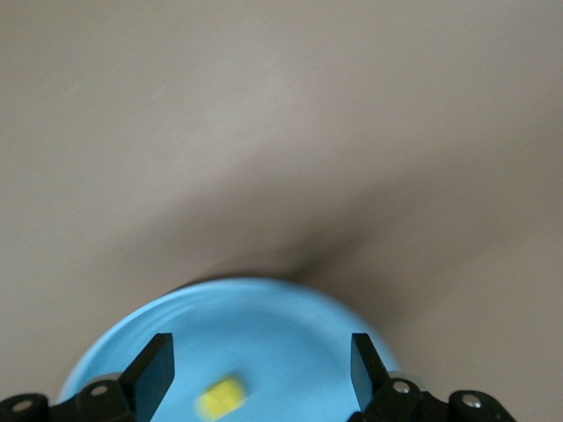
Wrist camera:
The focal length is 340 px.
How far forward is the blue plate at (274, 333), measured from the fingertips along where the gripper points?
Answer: 4.1 cm
